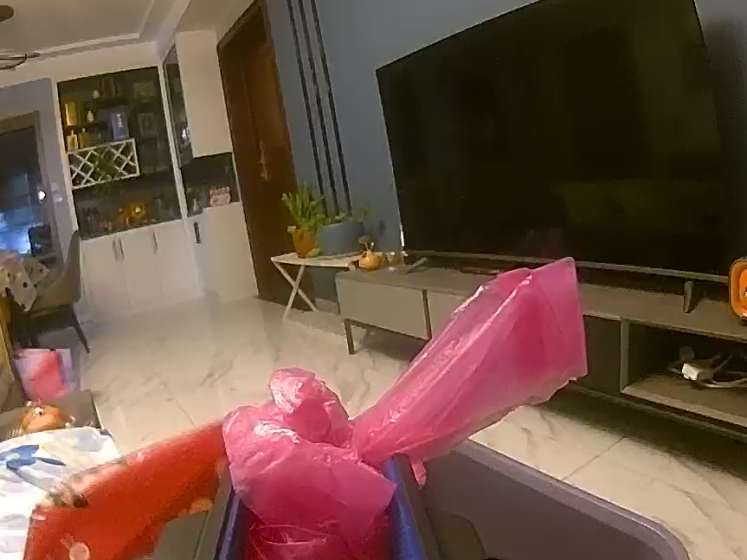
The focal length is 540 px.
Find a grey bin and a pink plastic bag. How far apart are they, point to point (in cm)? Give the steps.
Grey bin: pixel (601, 554), depth ≈ 20.1 cm
Pink plastic bag: pixel (509, 346), depth ≈ 11.8 cm
Difference across the image ≈ 12.3 cm
Depth difference = 20.1 - 11.8 = 8.3 cm
Straight-line distance = √(difference across the image² + depth difference²) = √(12.3² + 8.3²) = 14.8 cm
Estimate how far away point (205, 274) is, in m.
4.71
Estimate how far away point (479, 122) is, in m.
1.67
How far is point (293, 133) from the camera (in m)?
3.25
